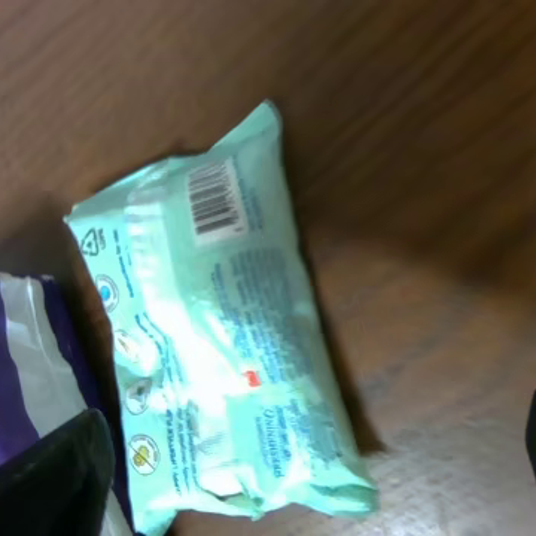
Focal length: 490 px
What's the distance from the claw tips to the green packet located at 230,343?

Distance is 5.6 cm.

